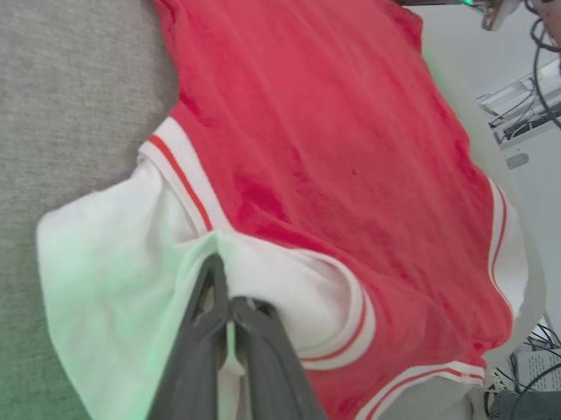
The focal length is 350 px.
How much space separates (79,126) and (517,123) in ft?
5.53

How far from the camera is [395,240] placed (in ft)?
0.79

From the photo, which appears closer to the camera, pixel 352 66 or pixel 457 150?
pixel 352 66

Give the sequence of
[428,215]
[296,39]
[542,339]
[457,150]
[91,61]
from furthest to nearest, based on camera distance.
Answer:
[542,339] → [457,150] → [428,215] → [296,39] → [91,61]

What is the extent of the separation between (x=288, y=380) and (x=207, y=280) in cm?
3.4

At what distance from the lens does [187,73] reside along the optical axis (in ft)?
0.47

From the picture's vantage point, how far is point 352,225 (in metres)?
0.21

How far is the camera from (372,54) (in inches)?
11.22

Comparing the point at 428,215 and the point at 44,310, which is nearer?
the point at 44,310

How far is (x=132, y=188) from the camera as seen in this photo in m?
0.11

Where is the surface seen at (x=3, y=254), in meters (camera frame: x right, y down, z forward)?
(-0.080, 0.013, 0.090)

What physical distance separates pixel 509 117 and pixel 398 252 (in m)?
1.51

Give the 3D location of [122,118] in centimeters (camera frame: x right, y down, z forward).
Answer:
(-6.0, -3.5, 12.5)

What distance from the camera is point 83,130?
0.11 m

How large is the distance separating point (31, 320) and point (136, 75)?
9.9 cm

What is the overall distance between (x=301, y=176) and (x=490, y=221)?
24.6 cm

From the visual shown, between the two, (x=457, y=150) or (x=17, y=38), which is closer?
(x=17, y=38)

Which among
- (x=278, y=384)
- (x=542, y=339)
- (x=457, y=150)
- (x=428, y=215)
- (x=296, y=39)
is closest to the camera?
(x=278, y=384)

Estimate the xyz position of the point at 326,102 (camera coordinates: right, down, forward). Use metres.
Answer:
(0.028, -0.066, 0.220)

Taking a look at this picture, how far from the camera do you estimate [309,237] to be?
161 mm

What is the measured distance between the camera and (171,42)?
148 millimetres

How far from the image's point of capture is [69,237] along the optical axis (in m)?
0.10

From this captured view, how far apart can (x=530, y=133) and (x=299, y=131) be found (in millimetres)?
1620
